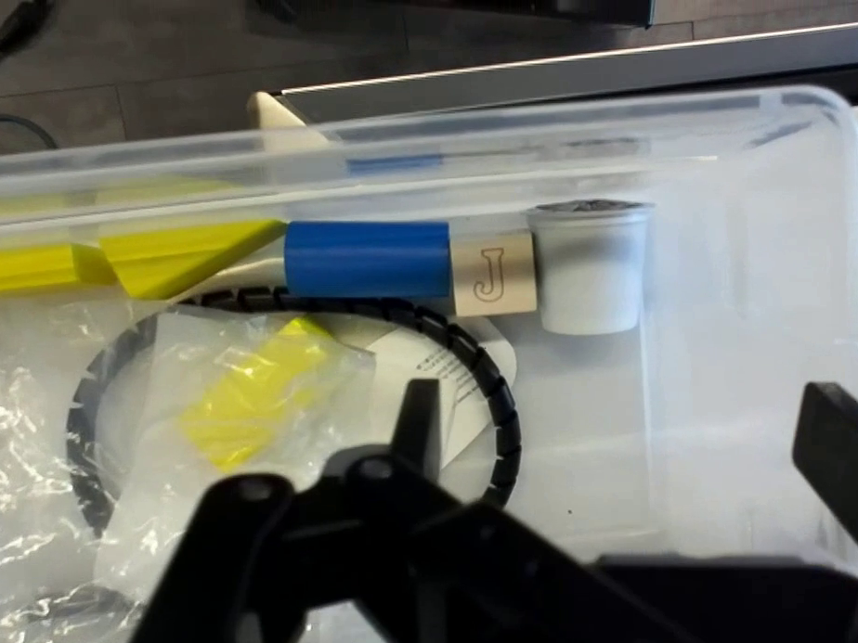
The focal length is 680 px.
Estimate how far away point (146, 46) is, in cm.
112.0
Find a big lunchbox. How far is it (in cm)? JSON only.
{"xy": [755, 241], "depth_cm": 29.2}
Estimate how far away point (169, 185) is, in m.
0.259
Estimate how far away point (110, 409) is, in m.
0.288
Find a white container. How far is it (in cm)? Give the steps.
Location: (591, 275)
Endpoints: (589, 200), (589, 335)
Apparent size = 335 − 200 = 135 px
True size ≈ 5.4 cm
Depth = focal length × true size ÷ apparent size = 680 × 5.4 ÷ 135 = 27.2 cm
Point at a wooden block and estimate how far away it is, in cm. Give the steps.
Location: (493, 275)
Endpoints: (452, 271), (534, 266)
Apparent size = √((534 − 452)² + (271 − 266)²) = 82 px
True size ≈ 3.1 cm
Depth = focal length × true size ÷ apparent size = 680 × 3.1 ÷ 82 = 25.7 cm
